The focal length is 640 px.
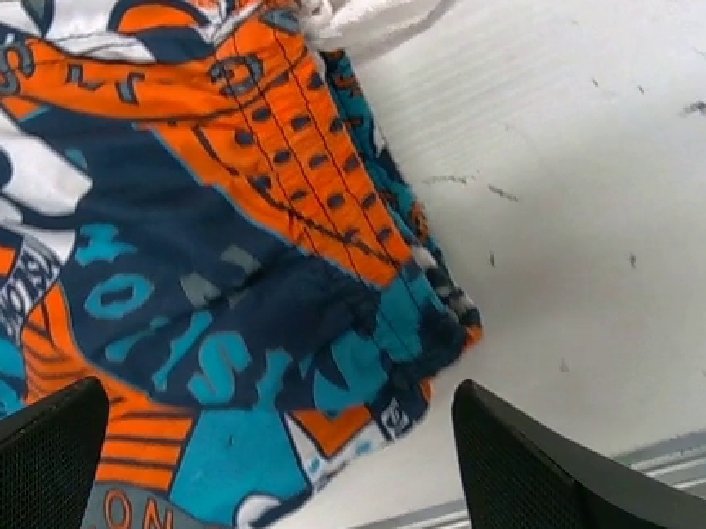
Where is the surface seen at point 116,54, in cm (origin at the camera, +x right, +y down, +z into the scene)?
(-7.3, -6.4, 19.7)

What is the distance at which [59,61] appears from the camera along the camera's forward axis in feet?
0.648

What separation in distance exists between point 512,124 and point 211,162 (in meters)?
0.106

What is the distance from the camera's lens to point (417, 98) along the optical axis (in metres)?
0.233

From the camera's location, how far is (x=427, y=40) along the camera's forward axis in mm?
226

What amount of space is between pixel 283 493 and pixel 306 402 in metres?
0.055

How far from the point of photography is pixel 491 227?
24.7 centimetres

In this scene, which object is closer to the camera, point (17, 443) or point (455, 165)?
point (17, 443)

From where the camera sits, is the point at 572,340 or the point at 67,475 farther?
the point at 572,340

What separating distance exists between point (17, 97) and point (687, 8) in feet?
0.696

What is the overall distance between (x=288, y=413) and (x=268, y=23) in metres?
0.131

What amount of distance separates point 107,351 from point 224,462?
68 millimetres

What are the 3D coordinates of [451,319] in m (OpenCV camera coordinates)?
(0.031, 0.018, 0.203)

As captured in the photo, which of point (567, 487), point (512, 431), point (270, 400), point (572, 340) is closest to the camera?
point (567, 487)

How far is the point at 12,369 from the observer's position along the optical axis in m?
0.253

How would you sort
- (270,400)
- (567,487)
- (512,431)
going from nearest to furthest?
(567,487) → (512,431) → (270,400)

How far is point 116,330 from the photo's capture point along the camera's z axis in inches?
8.49

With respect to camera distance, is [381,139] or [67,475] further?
[381,139]

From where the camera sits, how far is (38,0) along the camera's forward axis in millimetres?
199

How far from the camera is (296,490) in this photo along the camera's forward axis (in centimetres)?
25.3

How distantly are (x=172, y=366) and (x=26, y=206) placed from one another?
0.235 feet

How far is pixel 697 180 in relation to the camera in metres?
0.234

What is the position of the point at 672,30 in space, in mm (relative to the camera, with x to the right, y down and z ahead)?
(101, -74, 218)
